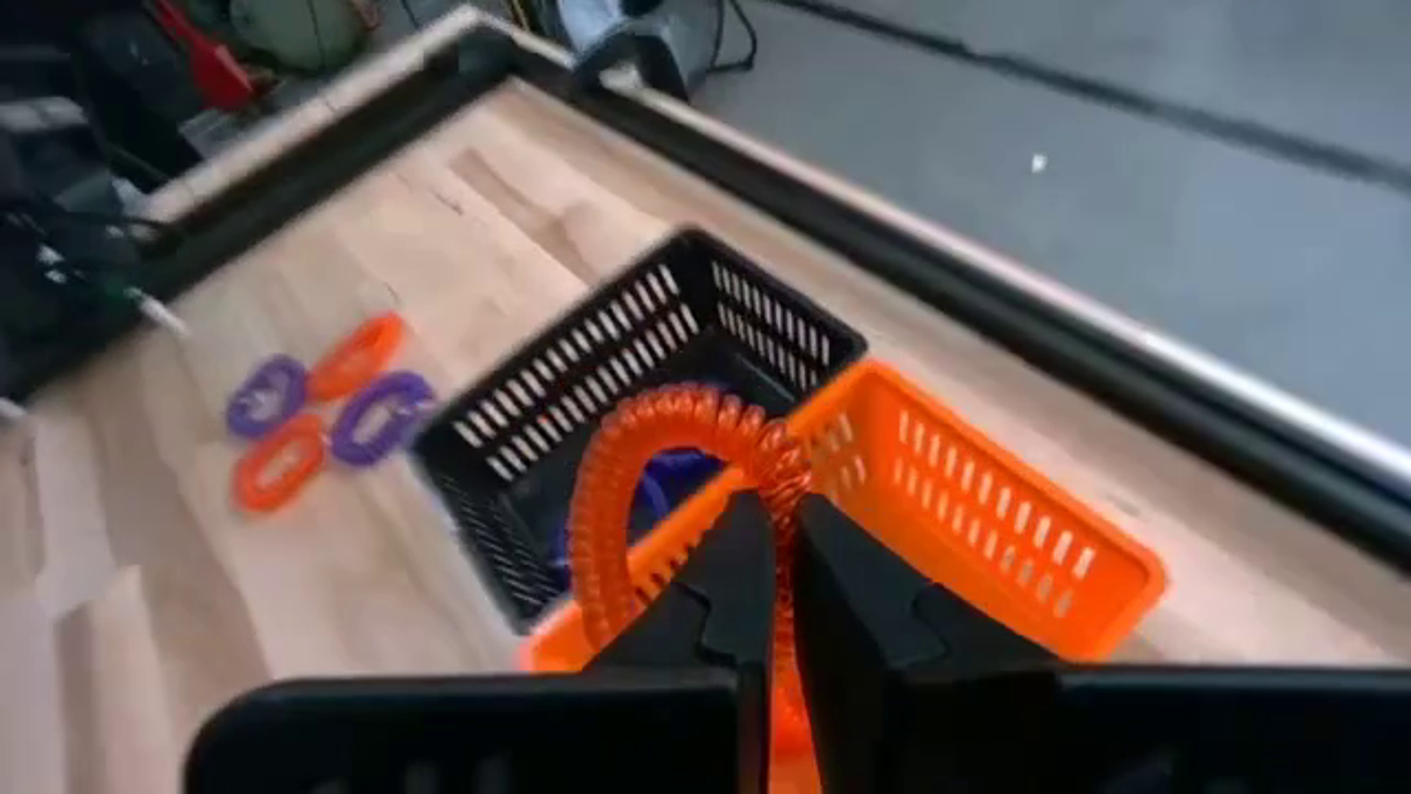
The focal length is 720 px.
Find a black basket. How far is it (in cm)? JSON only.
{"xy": [693, 318], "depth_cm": 33.4}
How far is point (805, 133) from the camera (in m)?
1.832
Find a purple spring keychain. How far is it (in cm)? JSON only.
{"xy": [404, 389], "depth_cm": 37.7}
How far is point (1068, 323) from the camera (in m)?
0.293
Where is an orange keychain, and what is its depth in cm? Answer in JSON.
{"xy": [261, 497], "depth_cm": 36.1}
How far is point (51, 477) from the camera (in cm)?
41.7
